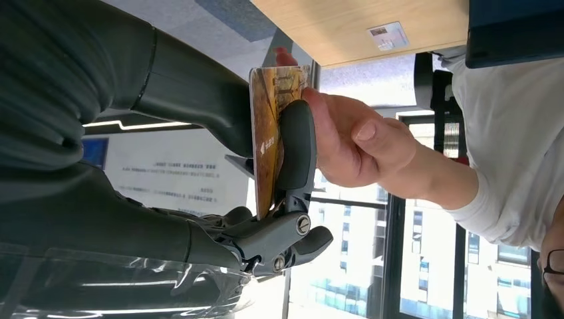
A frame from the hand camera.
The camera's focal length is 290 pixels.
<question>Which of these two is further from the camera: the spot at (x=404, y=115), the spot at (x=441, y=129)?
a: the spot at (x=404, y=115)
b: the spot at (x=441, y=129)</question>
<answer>a</answer>
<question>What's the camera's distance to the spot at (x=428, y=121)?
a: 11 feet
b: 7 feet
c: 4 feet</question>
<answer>a</answer>
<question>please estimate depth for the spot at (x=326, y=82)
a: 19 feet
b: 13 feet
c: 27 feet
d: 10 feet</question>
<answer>d</answer>
